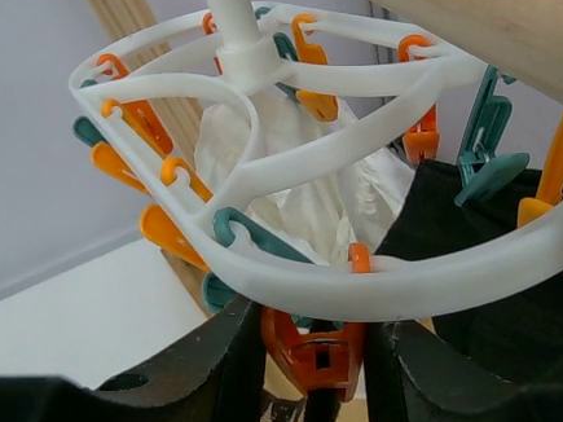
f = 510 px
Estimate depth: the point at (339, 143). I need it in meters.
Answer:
0.141m
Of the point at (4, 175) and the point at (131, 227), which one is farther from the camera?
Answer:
The point at (131, 227)
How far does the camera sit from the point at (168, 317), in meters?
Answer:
0.730m
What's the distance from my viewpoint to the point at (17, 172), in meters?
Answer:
0.703m
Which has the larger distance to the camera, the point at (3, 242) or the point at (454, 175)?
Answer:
The point at (3, 242)
